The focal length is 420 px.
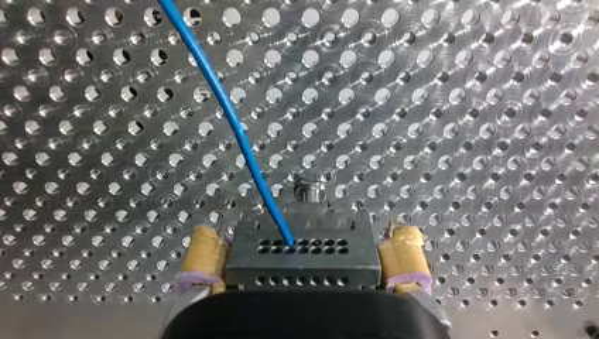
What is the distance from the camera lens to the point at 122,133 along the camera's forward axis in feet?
0.81

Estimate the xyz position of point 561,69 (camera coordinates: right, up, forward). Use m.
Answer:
(0.137, 0.059, 0.225)

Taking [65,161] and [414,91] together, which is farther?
[65,161]

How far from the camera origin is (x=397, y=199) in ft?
0.87

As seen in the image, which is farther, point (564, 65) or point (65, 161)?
point (65, 161)

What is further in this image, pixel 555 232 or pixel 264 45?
pixel 555 232

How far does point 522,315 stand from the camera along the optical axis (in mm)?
308

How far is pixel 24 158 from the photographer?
0.26 meters

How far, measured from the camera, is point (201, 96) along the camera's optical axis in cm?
23.6

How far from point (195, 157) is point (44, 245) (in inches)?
5.01

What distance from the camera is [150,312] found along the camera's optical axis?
0.31 metres

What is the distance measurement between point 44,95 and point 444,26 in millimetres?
218

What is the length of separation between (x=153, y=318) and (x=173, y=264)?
5.6 cm

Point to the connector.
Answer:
(300, 254)

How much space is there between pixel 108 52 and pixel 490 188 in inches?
9.11

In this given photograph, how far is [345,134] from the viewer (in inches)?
9.65

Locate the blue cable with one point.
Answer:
(228,112)

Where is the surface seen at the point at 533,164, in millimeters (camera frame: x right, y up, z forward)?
(137, 10, 252)

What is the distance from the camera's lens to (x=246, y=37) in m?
0.22
